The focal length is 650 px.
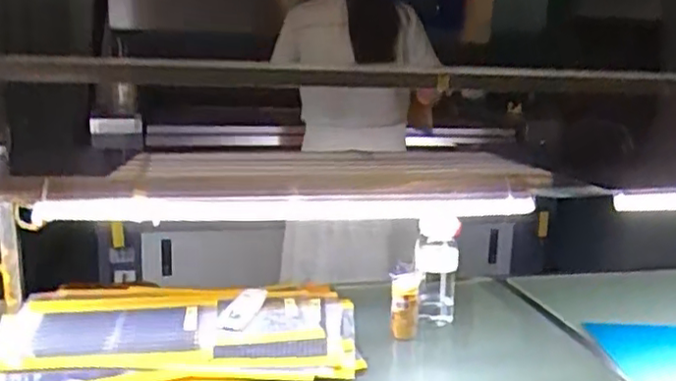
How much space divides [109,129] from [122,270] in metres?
0.498

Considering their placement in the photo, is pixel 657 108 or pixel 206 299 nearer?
pixel 206 299

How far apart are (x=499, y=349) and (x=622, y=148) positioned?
64.7 cm

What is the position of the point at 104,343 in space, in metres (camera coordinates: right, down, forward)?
(-0.402, 0.263, 1.121)

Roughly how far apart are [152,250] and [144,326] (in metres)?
0.669

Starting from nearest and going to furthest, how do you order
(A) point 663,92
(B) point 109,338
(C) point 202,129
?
(B) point 109,338
(A) point 663,92
(C) point 202,129

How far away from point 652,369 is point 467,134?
0.715 meters

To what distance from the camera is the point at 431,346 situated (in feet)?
4.231

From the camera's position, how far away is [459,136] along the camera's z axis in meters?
1.694

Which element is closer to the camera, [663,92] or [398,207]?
[663,92]

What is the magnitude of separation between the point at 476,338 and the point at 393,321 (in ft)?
0.648

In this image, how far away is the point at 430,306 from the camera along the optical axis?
134.5 cm

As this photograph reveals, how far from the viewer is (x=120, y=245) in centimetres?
181.5

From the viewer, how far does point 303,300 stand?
4.355 ft

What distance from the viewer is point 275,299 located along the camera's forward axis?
1303 mm

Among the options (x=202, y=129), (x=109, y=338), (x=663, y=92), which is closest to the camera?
(x=109, y=338)

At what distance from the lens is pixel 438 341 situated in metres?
1.305

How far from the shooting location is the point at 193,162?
1.146 metres

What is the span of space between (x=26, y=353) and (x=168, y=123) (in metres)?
0.811

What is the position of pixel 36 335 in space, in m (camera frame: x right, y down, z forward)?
(-0.514, 0.247, 1.111)

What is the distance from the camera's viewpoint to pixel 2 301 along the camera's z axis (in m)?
1.174

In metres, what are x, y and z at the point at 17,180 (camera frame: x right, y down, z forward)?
(-0.468, -0.015, 0.950)
